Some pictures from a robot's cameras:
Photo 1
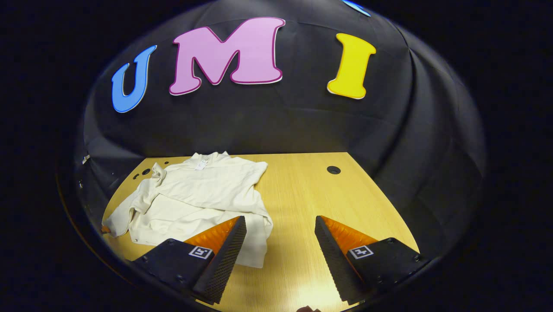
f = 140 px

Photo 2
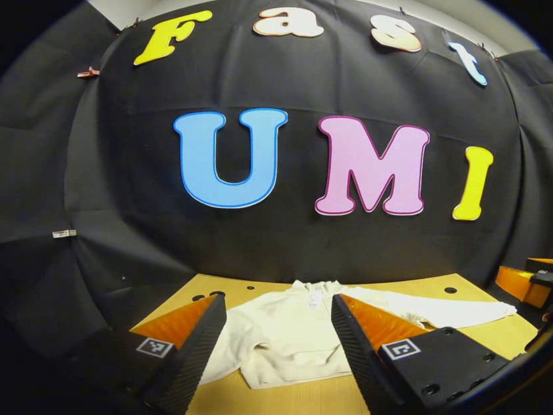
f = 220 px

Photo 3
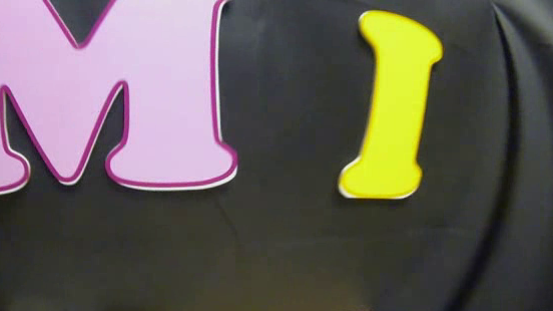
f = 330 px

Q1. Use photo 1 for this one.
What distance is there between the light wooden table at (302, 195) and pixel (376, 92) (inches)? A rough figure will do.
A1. around 21 inches

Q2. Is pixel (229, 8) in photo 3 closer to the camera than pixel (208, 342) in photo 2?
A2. no

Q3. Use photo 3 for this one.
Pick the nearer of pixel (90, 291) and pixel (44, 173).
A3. pixel (44, 173)

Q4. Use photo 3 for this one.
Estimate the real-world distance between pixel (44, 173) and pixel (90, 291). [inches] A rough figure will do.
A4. around 8 inches

